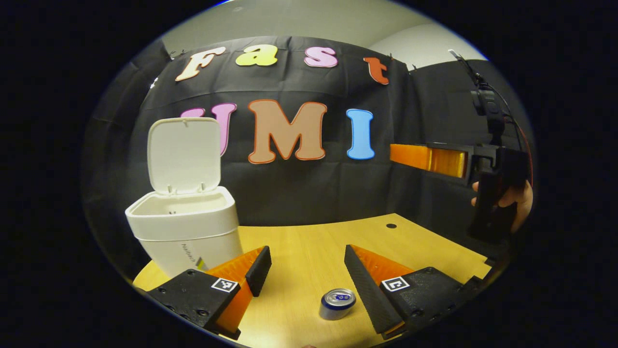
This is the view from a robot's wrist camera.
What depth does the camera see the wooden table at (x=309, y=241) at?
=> 52.7 cm
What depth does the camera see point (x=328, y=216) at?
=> 72.2 cm
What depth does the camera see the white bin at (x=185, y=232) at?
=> 14.4 cm
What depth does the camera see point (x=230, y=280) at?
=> 7.0 cm
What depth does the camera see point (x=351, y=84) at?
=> 61.8 cm
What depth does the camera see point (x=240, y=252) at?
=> 21.9 cm
